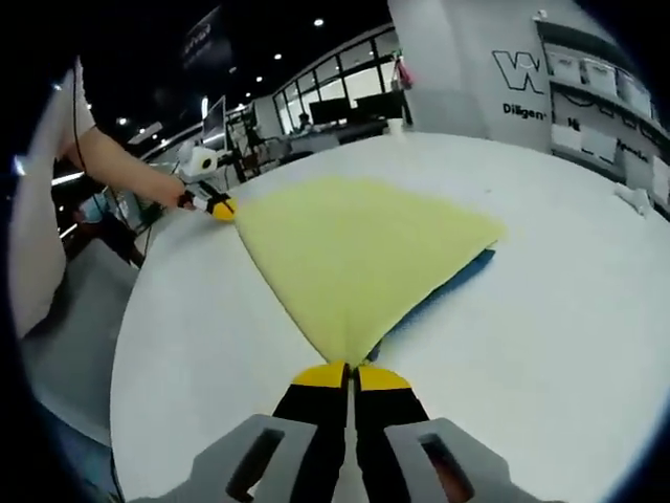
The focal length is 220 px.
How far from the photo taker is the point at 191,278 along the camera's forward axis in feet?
0.826

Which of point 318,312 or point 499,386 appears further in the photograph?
point 318,312

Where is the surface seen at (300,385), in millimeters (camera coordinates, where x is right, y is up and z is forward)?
(-20, -52, 83)

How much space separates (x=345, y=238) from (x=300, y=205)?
142mm

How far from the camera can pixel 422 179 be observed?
0.350m

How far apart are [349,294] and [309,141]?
265.7cm

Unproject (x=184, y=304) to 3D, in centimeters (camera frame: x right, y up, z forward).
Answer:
(-19.5, -5.0, 20.9)

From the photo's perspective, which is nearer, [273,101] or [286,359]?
[286,359]

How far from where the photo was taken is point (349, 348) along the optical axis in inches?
5.12

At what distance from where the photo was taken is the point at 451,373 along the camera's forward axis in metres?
0.106

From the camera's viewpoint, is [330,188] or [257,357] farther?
[330,188]

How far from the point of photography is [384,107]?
2321mm

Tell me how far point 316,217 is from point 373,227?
88 millimetres

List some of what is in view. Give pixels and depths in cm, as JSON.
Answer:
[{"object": "dark blue template", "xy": [445, 292], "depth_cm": 15.5}]

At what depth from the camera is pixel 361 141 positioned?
83.9cm

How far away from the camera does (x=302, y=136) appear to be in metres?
2.374

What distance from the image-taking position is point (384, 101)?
2.467 meters

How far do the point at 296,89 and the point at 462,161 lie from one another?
5.858 m
